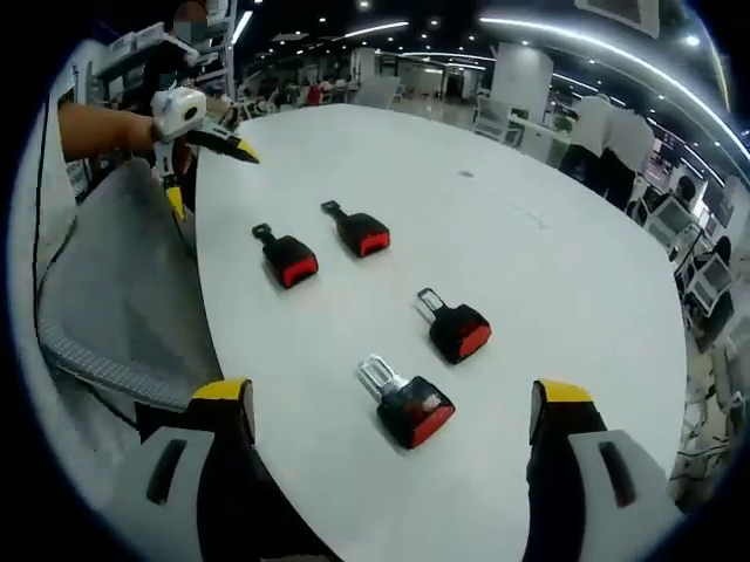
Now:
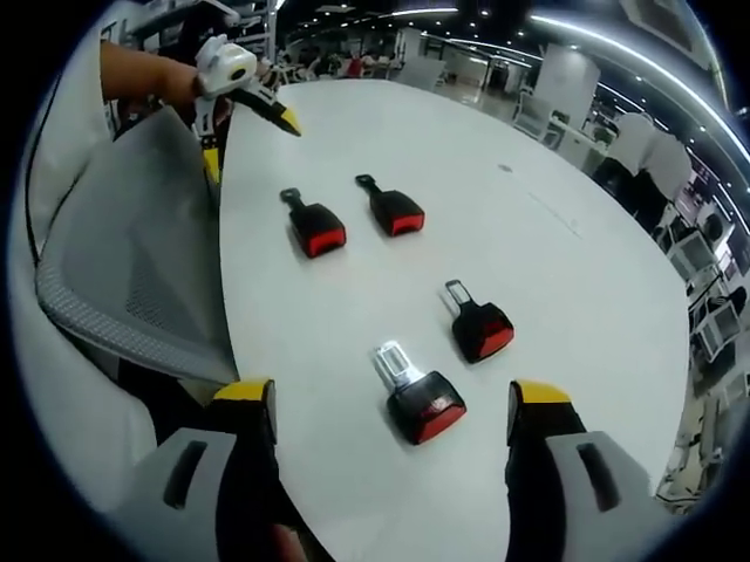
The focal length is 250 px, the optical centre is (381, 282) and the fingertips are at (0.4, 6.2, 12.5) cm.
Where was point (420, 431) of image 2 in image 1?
[412, 435]
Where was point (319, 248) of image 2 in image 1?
[293, 278]
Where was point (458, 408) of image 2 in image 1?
[447, 408]
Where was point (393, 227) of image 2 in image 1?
[361, 248]
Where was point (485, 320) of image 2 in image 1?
[460, 321]
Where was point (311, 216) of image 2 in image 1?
[282, 248]
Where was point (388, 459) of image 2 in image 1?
[384, 465]
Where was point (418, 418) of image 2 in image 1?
[408, 423]
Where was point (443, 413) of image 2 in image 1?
[432, 415]
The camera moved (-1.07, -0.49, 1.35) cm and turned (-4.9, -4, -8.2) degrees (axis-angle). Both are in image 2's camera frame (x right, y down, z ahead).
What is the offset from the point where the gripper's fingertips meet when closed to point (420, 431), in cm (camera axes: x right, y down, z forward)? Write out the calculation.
Same point in image 1: (412, 435)
Lens distortion: significant, but it mostly cancels in the depth
Corrected for the turn = (412, 435) rotated by (4.9, 4, 8.2) degrees = (408, 412)
Disparity in y = 412 - 431 = -19 px
Pixels from centre = 412 - 282 = 130 px
Depth = (focal length × move down - pixels from centre × move ahead) / disparity = (250 × (-0.49) - 130 × 1.35) / (-19) = (-122.5 - 175.5) / (-19) = -298 / (-19) = 15.7 cm
Right of the camera ≈ 2.8 cm
Down from the camera ≈ 10.9 cm
Offset = (right, down, depth) - fingertips = (2.8, 10.9, 15.7) - (0.4, 6.2, 12.5) = (2.4, 4.7, 3.2) cm
Between the fingers? no
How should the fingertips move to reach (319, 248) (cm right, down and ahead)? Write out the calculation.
Same point in image 1: (293, 278)
Lens distortion: small
Corrected for the turn = (293, 278) rotated by (4.9, 4, 8.2) degrees = (315, 246)
Disparity in x = 315 - 319 = -4 px, too small to triangulate
Depth by eye ≈ 27.0 cm
Right of the camera ≈ -7.0 cm
Down from the camera ≈ -3.7 cm
Offset = (right, down, depth) - fingertips = (-7.0, -3.7, 27.0) - (0.4, 6.2, 12.5) = (-7.4, -9.9, 14.5) cm
Between the fingers? no
